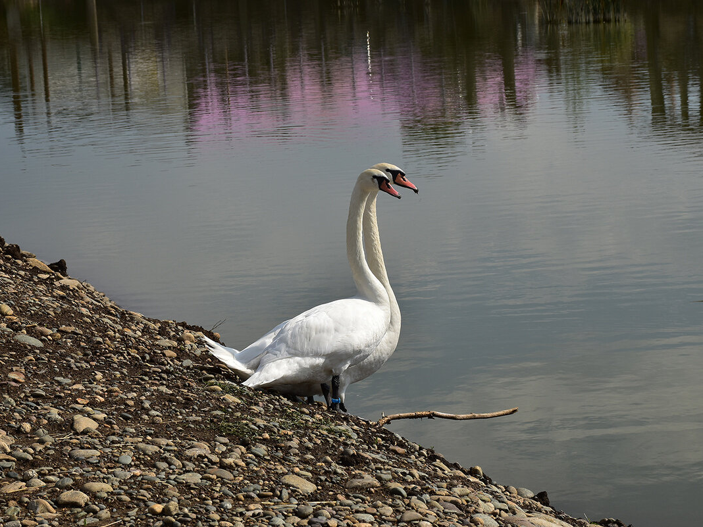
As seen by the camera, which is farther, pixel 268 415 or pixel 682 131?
pixel 682 131

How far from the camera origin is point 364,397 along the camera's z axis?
16.5m

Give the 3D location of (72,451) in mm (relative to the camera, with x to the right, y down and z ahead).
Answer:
(-1549, 1040, 10819)

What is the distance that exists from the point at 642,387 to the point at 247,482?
6411mm

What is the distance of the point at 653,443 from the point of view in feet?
47.3

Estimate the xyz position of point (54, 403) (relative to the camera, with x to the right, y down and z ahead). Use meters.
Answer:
(-1.88, 0.89, 12.36)

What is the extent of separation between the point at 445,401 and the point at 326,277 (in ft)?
24.3

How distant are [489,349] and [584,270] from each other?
16.2 ft

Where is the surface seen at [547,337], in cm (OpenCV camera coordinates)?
(190, 71, 1892)

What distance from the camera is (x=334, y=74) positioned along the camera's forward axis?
65.5 metres

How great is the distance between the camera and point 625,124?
41.8 m

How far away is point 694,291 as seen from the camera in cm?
2108

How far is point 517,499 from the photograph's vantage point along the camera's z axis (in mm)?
12475

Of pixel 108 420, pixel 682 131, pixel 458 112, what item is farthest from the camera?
pixel 458 112

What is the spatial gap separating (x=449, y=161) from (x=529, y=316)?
54.4 feet

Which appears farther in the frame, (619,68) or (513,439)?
(619,68)

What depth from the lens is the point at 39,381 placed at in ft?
43.1

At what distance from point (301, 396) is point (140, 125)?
3483 cm

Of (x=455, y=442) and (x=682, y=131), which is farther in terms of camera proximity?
(x=682, y=131)

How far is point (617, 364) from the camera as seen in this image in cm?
1742

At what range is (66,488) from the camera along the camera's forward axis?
32.3ft

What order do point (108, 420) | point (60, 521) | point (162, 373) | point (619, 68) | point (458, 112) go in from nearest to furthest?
1. point (60, 521)
2. point (108, 420)
3. point (162, 373)
4. point (458, 112)
5. point (619, 68)

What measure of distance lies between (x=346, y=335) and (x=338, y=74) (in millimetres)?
51271
